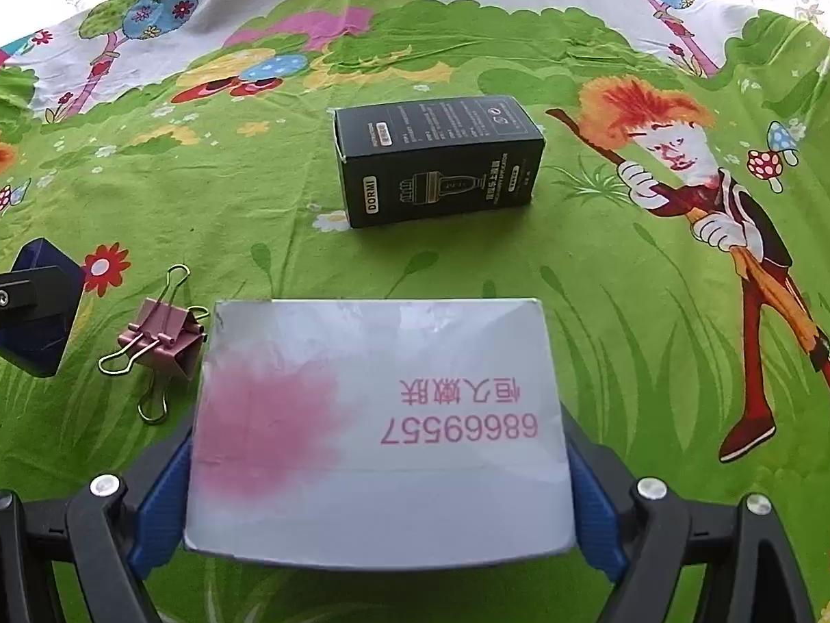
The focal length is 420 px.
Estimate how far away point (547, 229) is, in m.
0.175
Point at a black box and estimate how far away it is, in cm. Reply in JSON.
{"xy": [438, 158], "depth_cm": 15.5}
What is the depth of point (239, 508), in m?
0.077
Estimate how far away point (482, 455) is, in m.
0.083
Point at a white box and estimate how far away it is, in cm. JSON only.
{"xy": [379, 428], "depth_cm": 8.7}
